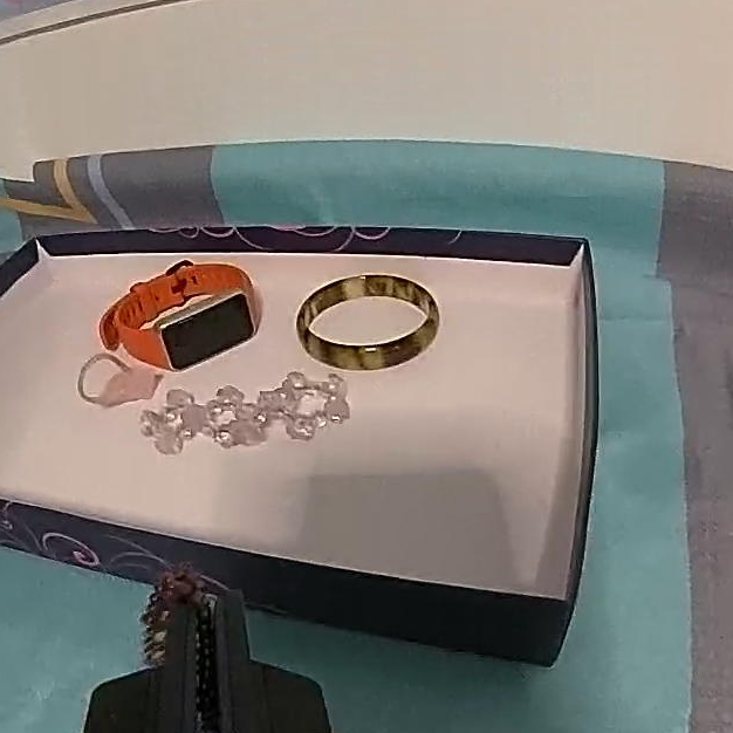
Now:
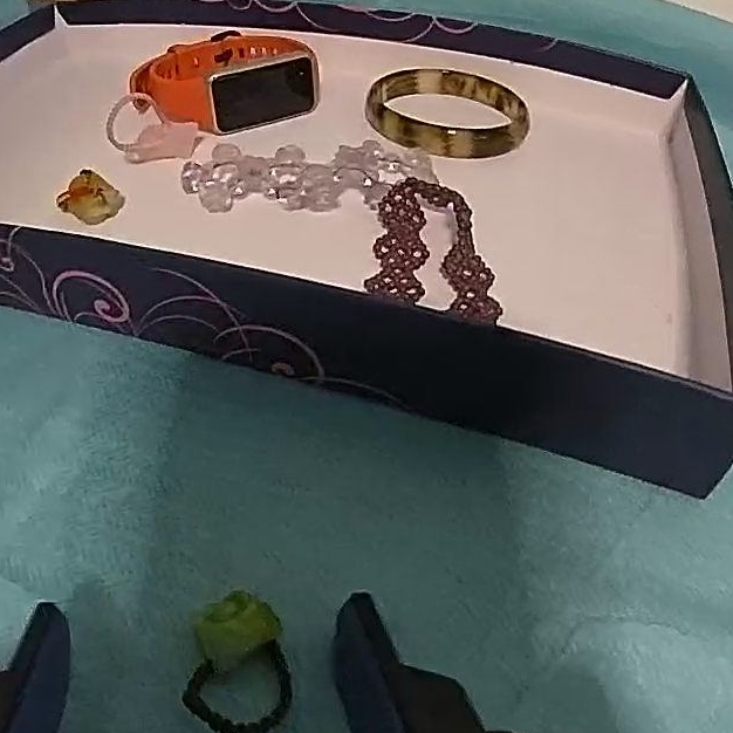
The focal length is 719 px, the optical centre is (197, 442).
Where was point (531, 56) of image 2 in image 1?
[441, 249]
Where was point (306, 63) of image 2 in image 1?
[241, 298]
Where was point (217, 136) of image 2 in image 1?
[171, 375]
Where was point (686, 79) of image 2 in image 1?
[582, 244]
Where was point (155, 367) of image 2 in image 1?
[121, 599]
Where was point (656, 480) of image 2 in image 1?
[505, 656]
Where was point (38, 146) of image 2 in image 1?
[26, 399]
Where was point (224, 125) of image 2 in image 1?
[177, 363]
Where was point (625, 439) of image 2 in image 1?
[468, 633]
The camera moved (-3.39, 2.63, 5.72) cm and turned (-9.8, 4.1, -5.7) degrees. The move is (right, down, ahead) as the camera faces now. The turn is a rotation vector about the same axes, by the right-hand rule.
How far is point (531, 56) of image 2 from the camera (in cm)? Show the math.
Match in image 1: (441, 249)
Lens distortion: too large to triangulate
Depth by eye ≈ 23.3 cm
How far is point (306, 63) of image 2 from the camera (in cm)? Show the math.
Match in image 1: (241, 298)
Lens distortion: too large to triangulate
Depth by eye ≈ 23.5 cm
